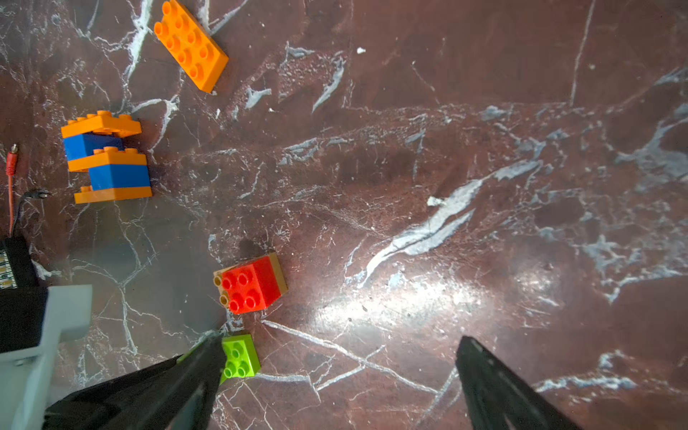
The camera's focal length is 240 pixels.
pre-approach end effector alignment for the long lime green brick at pixel <242, 366> - Left 8.6 cm, down 12.2 cm.
pre-approach end effector alignment for the orange brick at pixel <194, 49> - Left 11.3 cm, up 10.9 cm.
remaining end effector advance to the long lime green brick at pixel <242, 366> - 7.0 cm.
